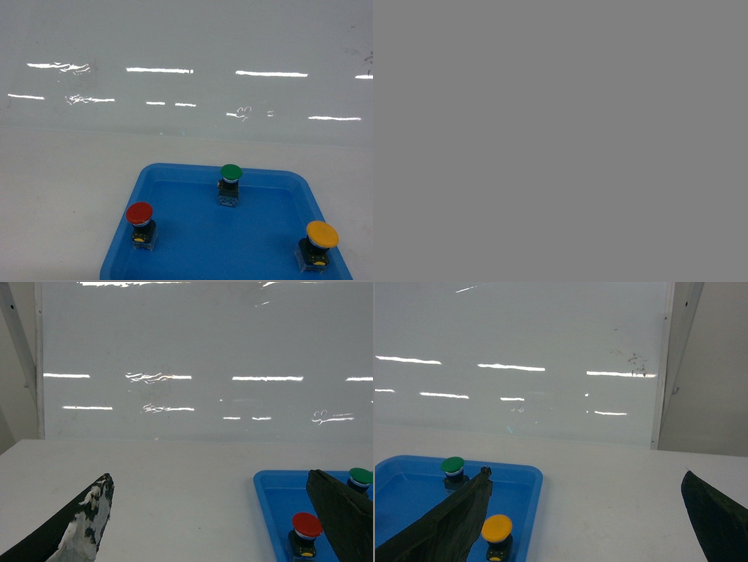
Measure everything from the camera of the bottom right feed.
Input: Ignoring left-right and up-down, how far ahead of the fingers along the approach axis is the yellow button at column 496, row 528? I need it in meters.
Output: ~0.118 meters
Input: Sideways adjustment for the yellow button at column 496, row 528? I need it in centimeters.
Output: left: 9.8 centimeters
